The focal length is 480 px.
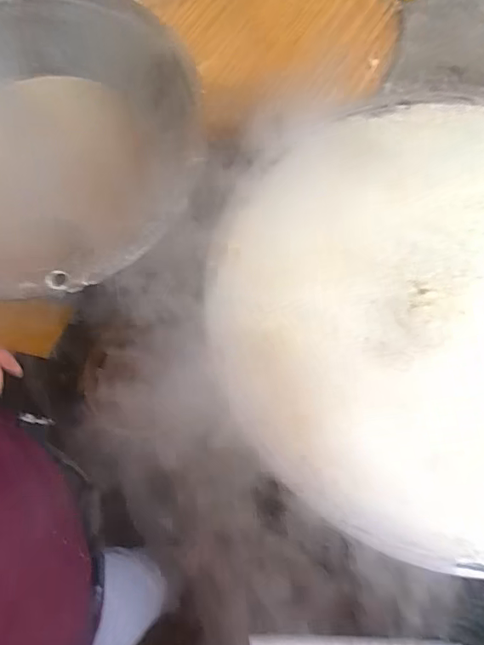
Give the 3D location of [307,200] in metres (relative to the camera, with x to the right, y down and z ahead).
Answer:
(0.078, -0.153, 0.639)

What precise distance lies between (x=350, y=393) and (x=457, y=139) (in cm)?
38.6

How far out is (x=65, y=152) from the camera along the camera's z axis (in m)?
0.88

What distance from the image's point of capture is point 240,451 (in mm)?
550

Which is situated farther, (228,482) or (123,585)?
(123,585)

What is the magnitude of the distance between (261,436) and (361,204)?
0.32 m

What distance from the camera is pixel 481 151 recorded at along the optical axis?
70.6cm

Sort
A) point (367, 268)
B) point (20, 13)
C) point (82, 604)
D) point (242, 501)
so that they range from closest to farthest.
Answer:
point (82, 604)
point (242, 501)
point (367, 268)
point (20, 13)

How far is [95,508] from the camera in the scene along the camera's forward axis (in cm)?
40.9

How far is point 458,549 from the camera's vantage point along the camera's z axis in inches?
21.21

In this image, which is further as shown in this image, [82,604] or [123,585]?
[123,585]

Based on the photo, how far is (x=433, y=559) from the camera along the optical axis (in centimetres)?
53.3

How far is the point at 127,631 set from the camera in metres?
0.61

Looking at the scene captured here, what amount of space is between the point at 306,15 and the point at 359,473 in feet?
2.94

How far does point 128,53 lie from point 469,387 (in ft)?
2.48

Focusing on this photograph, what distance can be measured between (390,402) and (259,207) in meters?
0.29

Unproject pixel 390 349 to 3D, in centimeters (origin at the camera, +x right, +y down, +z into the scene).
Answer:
(17.0, 3.4, 59.0)

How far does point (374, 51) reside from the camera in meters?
1.02

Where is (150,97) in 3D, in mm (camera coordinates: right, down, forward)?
(-169, -401, 873)

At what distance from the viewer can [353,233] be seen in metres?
0.63

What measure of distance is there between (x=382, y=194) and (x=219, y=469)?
40.2 centimetres

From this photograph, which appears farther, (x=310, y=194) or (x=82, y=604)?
(x=310, y=194)

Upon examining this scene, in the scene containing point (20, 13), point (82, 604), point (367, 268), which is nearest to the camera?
point (82, 604)
